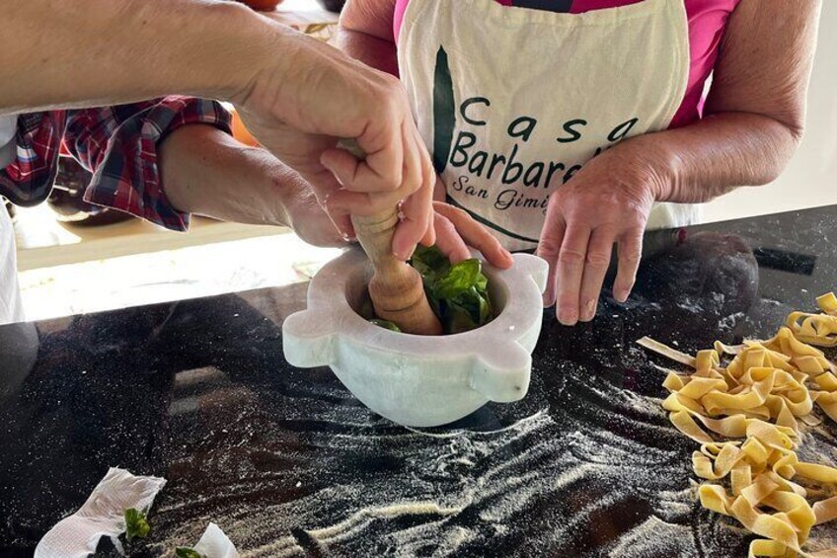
Question: Depth of the wooden pestle at (392, 273) from the viewer? (Unit: millimeters)
Answer: about 831 mm

Question: Please tell me how long the white marble mortar is. (Unit: millimeters)
Answer: about 181 mm

Question: What's the spatial distance between the wooden pestle at (392, 273) and the white marble mortar at (415, 358)? (Unit: millimeters)
Answer: about 71 mm

Question: What's the z-distance of the white marble mortar from the camera? (Unit: millimeters)
Answer: about 797 mm

